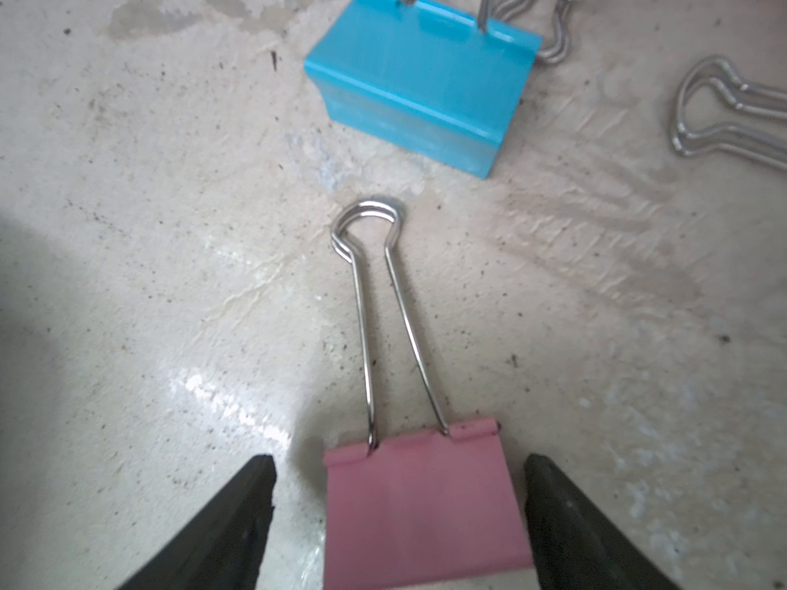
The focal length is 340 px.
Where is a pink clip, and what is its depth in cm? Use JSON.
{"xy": [422, 507], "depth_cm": 8.6}
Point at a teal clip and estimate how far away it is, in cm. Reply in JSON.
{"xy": [419, 79], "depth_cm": 8.1}
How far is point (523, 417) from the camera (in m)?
0.099
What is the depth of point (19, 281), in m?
0.118
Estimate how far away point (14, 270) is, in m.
0.119
